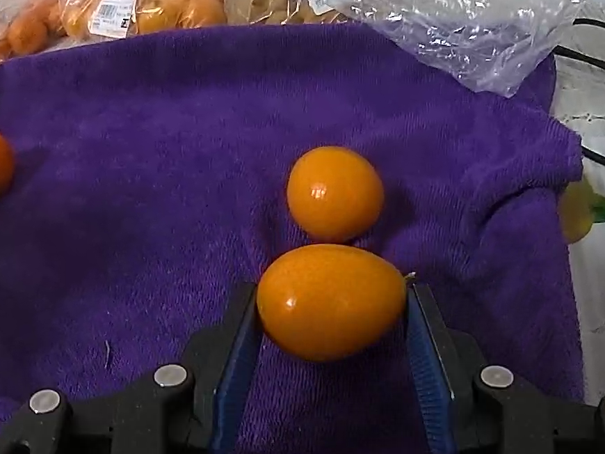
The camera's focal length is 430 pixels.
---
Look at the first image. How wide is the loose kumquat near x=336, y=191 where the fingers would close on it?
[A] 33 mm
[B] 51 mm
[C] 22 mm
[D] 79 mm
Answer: [A]
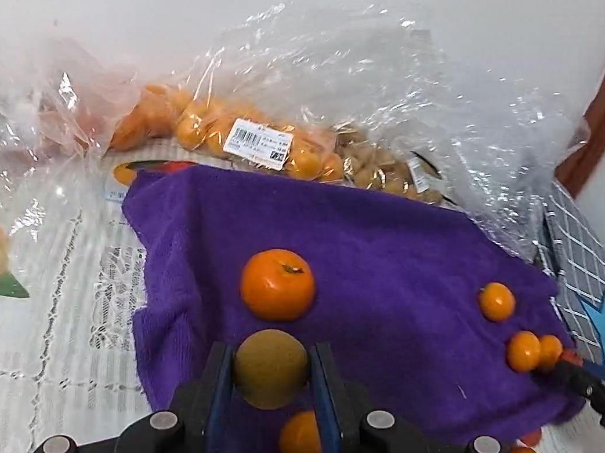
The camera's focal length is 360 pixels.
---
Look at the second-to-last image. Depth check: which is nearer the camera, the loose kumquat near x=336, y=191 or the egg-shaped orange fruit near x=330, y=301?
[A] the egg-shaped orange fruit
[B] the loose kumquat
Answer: [A]
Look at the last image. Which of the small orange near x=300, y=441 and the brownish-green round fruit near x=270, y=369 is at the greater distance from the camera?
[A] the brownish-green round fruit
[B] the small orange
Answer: [B]
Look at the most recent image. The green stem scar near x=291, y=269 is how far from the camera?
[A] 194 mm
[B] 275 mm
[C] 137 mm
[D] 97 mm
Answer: [A]
